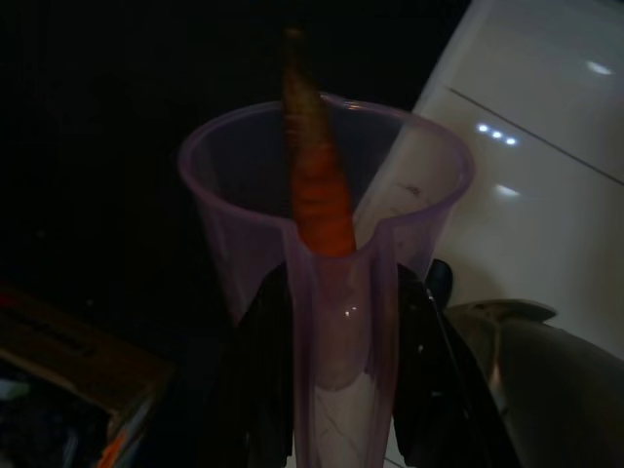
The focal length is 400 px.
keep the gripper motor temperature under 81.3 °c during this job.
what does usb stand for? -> universal serial bus
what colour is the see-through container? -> it's a pale purple.
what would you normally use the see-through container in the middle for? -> it's normally used for holding or pouring liquids and other ingredients.
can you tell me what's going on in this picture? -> a carrot is sticking up out of a tinted plastic container near a dark gripper, with a shiny white surface off to the right in a dim scene.
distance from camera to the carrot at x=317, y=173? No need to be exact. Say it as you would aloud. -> Ten centimetres.
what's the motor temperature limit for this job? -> the limit is 81.3 °c.
